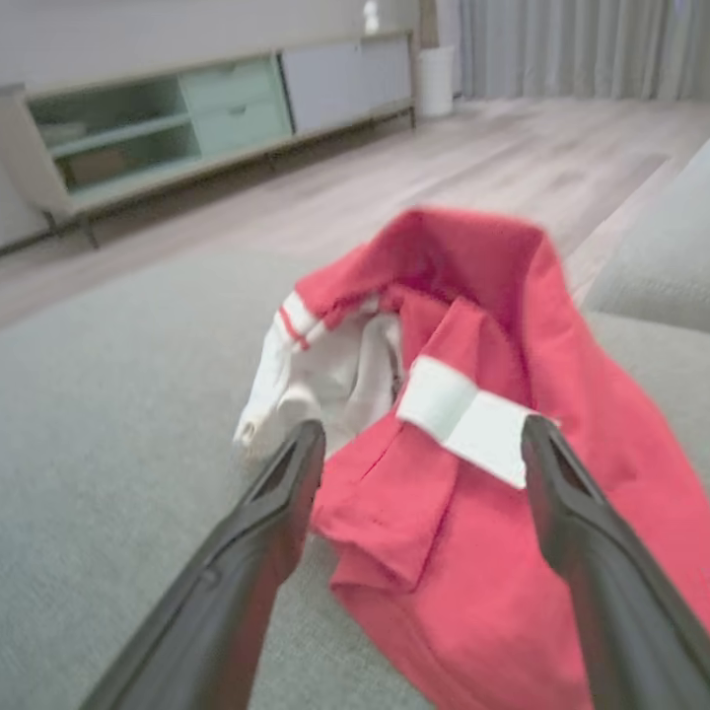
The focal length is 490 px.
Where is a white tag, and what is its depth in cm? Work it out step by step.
Pixel: (474, 420)
Edges: (454, 453), (487, 392)
Span in the image = √((487 - 454)² + (453 - 392)²) = 69 px
Real span ≈ 2.6 cm
Distance = focal length × real span / span in the image = 490 × 2.6 / 69 = 18.5 cm
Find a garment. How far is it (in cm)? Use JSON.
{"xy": [448, 588], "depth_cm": 14.7}
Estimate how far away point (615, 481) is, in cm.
17.7
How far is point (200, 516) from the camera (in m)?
0.210
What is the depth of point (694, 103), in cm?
262.9
